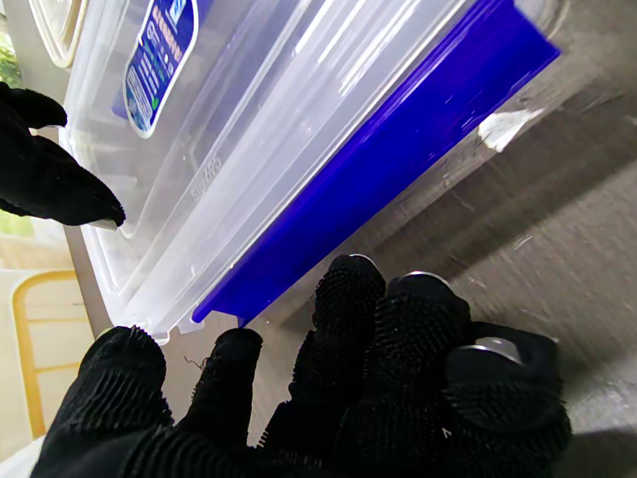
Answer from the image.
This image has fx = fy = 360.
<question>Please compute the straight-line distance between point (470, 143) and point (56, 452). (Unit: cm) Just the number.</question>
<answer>14.2</answer>
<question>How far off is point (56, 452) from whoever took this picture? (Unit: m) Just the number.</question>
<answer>0.073</answer>
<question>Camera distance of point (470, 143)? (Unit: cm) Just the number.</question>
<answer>12.4</answer>
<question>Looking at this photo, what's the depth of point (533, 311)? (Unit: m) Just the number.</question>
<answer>0.115</answer>
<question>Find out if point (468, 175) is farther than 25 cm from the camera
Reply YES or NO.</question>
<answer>NO.</answer>
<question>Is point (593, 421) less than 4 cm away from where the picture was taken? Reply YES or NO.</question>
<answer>NO.</answer>
